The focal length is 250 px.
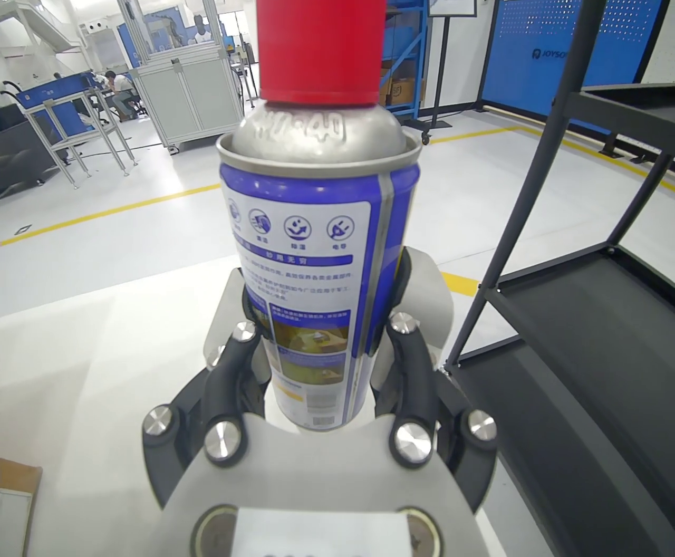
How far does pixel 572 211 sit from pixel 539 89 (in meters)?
1.47

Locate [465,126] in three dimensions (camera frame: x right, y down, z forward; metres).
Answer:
(1.388, -1.433, 2.368)

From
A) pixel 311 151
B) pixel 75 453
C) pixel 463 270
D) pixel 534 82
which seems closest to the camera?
pixel 311 151

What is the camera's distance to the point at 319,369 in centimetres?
9.9

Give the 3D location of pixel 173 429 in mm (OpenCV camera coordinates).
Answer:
(-40, 42, 64)

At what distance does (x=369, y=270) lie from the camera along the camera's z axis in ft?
0.25

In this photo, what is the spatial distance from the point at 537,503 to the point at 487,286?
513 millimetres

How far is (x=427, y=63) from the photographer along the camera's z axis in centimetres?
237.1

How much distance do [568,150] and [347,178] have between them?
268.4 cm

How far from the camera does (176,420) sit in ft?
0.22

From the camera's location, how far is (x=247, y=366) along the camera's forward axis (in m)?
0.08

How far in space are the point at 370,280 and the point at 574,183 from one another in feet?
7.03

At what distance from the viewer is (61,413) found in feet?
0.66

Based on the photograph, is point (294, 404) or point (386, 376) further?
point (294, 404)

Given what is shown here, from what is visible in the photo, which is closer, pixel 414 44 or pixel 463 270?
pixel 463 270

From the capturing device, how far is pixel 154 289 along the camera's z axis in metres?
0.30

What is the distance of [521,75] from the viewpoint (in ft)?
6.64
